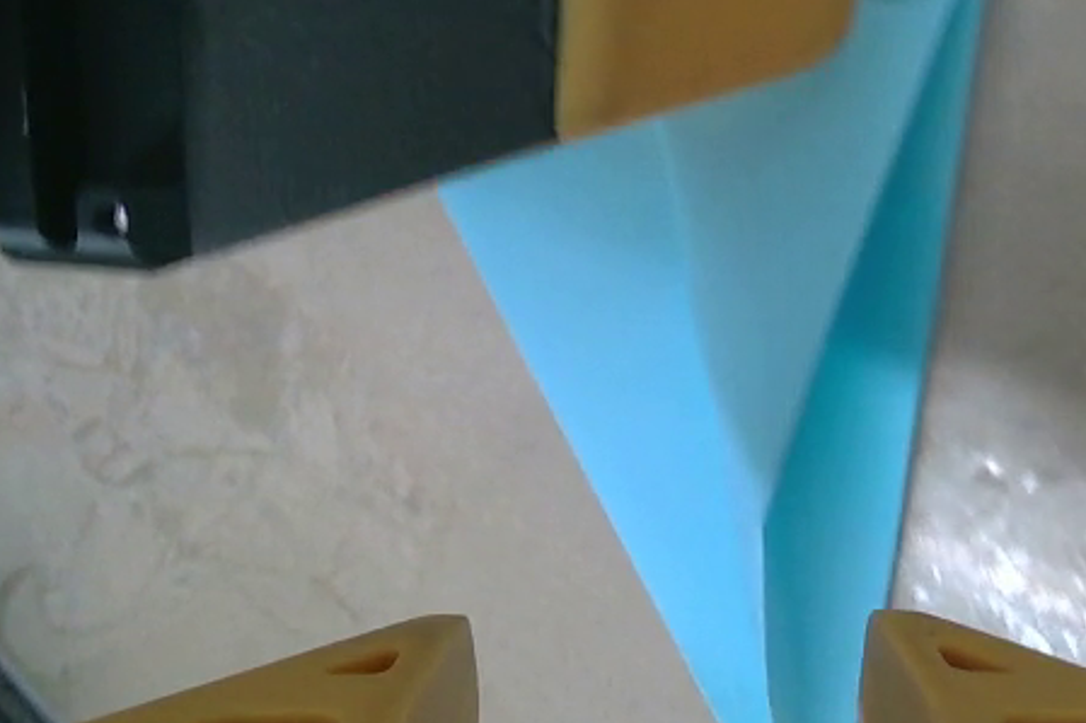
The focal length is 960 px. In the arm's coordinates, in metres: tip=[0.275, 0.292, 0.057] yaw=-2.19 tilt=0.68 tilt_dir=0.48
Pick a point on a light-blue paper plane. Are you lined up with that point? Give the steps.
Light-blue paper plane: pixel (709, 276)
Going straight down, the gripper lands at: (870, 512)
Offset right in the picture ≈ -0.026 m
Offset up in the picture ≈ 0.030 m
Picture right, in the arm's axes = (cos(yaw), sin(yaw)) = (cos(-2.19), sin(-2.19)) = (-0.580, -0.814)
Picture up, in the arm's axes = (-sin(yaw), cos(yaw)) = (0.814, -0.580)
Move = offset right · picture right + offset up · picture up = -0.026 · (-0.580, -0.814) + 0.030 · (0.814, -0.580) = (0.039, 0.004) m
Goal = tip + move = (0.275, 0.292) + (0.039, 0.004) = (0.314, 0.296) m
Distance to move = √(0.039² + 0.004²) = 0.039 m
Lined up (within 0.02 m)? 0.039 ≥ 0.02, so no
